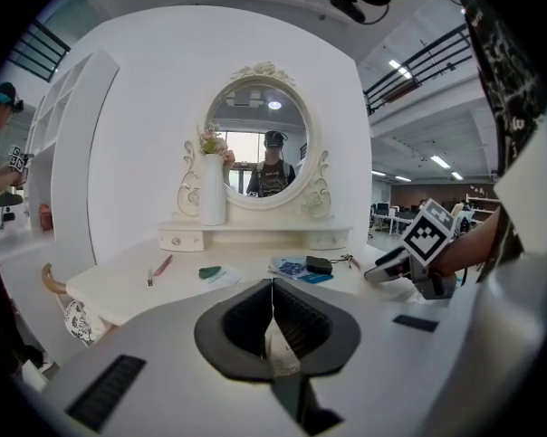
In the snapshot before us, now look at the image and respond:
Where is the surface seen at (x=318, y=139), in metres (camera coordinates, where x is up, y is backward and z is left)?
(0.354, -0.546, -0.202)

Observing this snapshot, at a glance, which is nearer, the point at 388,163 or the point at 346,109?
the point at 346,109

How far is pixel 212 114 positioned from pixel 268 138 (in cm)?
26.7

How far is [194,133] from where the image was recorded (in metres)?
0.453

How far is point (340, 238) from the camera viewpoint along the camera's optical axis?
50.2cm

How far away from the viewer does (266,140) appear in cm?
54.8

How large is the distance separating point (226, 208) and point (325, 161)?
0.478m

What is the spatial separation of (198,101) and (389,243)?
4.946 m

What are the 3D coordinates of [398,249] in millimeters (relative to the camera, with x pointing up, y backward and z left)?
(-70, -242, -280)

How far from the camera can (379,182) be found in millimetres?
4355

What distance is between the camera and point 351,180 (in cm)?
62.7

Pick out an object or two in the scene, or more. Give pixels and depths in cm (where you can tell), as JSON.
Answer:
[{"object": "white vase", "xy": [213, 191], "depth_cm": 42.5}, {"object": "oval mirror", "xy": [261, 145]}]

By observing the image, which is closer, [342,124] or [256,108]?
[256,108]

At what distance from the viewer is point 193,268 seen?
0.318 meters

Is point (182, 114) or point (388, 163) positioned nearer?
point (182, 114)

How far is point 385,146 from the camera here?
8.113 ft

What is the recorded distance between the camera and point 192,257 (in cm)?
37.7

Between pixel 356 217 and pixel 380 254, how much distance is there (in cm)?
27.0
